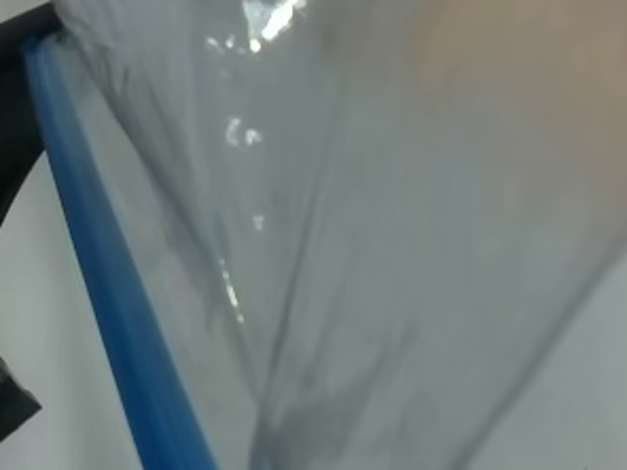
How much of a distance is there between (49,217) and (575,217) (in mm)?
328

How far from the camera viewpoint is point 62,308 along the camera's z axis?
1.763 feet

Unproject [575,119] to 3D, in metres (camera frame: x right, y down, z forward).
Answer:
(0.048, -0.021, 0.244)

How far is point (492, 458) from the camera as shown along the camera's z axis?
285mm

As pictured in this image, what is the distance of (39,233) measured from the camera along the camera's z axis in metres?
0.548

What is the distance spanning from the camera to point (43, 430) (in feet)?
1.929

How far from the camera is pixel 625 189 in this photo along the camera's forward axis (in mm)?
237

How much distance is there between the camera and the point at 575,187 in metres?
0.246

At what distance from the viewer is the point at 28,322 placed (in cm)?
58.5

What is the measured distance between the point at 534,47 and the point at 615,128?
0.023m

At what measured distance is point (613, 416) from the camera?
0.250 meters

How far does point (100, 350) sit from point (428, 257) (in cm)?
25.6

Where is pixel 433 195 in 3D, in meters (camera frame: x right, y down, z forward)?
(0.025, -0.008, 0.271)

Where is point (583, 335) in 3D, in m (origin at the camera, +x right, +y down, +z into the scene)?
(0.052, 0.020, 0.254)

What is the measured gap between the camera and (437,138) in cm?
26.8
